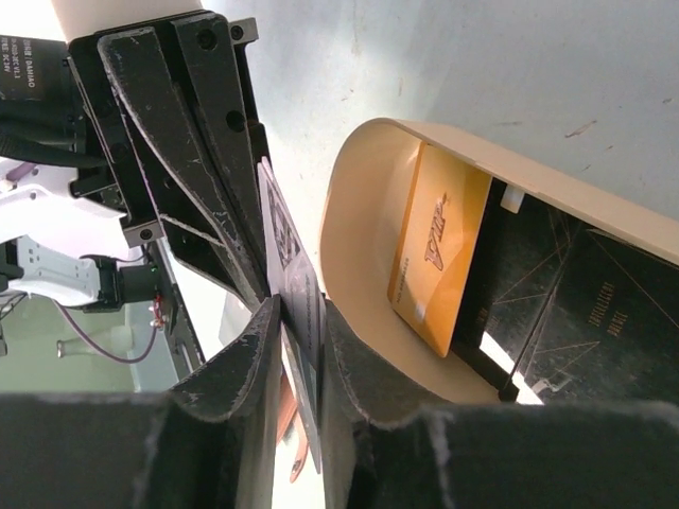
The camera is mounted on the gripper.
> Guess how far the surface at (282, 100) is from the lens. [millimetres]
361 mm.
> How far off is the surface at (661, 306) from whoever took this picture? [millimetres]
136 mm.
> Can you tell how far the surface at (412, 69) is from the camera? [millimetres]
240 mm.
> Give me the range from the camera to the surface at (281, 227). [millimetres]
134 mm.
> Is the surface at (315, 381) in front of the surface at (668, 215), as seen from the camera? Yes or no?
Yes.
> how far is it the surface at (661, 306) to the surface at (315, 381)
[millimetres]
100 mm.
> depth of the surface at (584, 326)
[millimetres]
155 mm.
